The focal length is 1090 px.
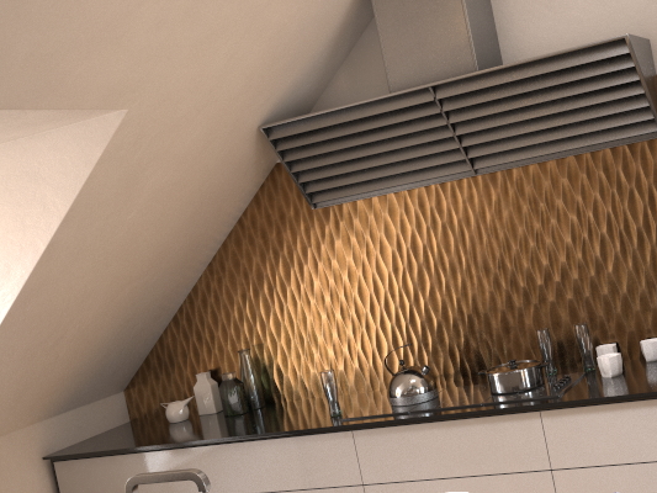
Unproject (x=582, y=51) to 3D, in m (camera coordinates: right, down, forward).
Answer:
(0.91, -0.70, 3.86)

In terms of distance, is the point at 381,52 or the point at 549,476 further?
the point at 381,52

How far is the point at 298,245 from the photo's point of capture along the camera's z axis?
4.87 m

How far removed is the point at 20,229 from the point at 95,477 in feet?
4.46

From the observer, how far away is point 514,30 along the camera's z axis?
429 cm

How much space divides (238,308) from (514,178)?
147 cm

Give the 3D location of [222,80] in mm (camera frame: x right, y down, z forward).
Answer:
(-381, -600, 3992)

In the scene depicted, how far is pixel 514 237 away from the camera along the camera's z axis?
14.4 ft

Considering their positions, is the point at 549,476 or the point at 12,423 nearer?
the point at 549,476

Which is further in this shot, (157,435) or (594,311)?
(157,435)

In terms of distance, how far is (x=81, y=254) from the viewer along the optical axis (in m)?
4.12

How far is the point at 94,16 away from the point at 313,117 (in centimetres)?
137

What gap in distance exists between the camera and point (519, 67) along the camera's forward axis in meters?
3.97

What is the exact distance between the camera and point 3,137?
3768mm

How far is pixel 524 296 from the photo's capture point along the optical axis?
173 inches

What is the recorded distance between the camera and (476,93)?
411cm

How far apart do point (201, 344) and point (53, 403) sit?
2.34 ft

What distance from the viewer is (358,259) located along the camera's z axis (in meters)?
4.74

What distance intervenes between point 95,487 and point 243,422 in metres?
0.71

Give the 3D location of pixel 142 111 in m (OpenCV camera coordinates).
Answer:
(-0.62, -0.45, 3.73)

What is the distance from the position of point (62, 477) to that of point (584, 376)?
7.67ft

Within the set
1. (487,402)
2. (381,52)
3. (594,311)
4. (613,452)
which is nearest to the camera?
(613,452)

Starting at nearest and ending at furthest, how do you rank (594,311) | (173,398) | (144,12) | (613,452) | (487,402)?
(144,12) < (613,452) < (487,402) < (594,311) < (173,398)
